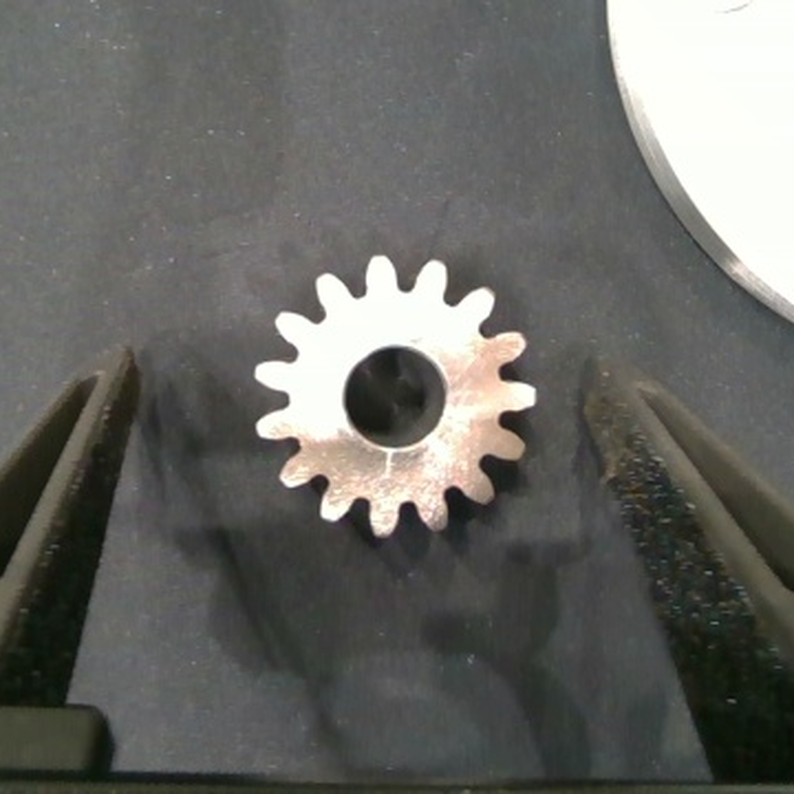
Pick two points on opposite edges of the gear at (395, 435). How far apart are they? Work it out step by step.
Physical span: about 3.9 cm
Edge pixels: (395, 274), (395, 526)
Apparent span = 526 - 274 = 252 px
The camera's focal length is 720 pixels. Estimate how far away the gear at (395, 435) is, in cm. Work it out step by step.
Distance = focal length * physical span / apparent span = 720 * 3.9 / 252 = 11.1 cm
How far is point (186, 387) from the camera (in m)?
0.133
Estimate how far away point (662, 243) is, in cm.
12.9
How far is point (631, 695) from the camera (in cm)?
13.7
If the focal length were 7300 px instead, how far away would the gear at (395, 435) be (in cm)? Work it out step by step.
Distance = focal length * physical span / apparent span = 7300 * 3.9 / 252 = 113.0 cm
